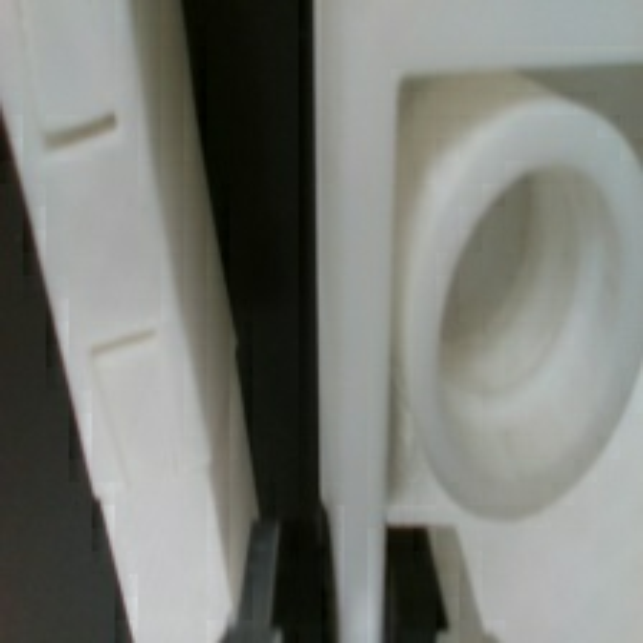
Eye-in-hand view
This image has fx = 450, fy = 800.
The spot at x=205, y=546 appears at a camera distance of 3 inches.
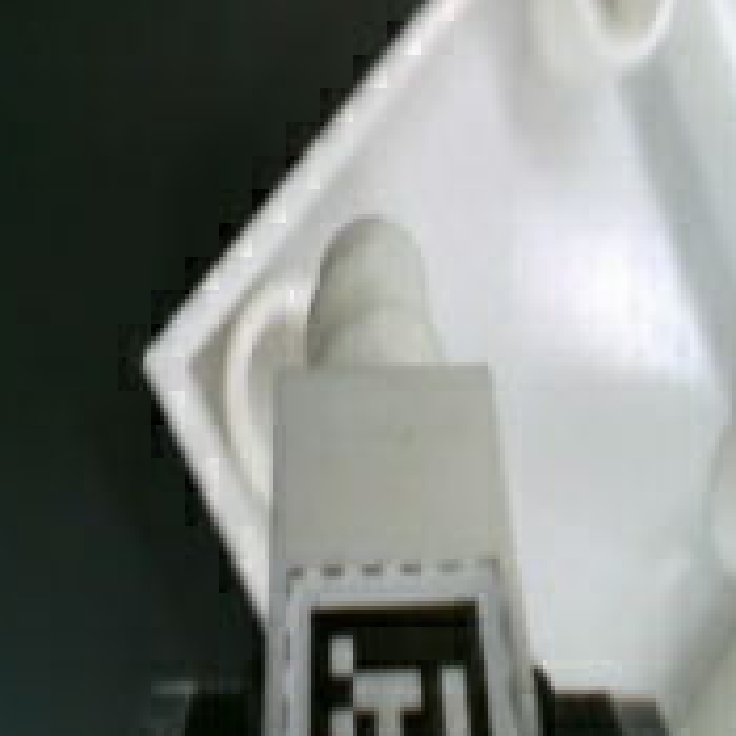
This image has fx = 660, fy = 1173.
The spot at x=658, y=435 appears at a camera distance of 9 inches.
